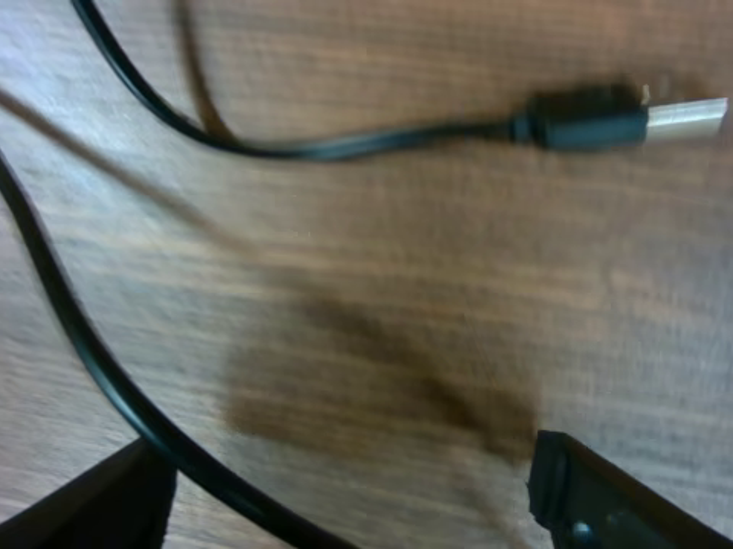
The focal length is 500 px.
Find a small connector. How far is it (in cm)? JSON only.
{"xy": [605, 115], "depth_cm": 8.2}
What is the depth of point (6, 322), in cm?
11.0
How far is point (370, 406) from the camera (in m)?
0.104
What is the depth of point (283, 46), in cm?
9.5
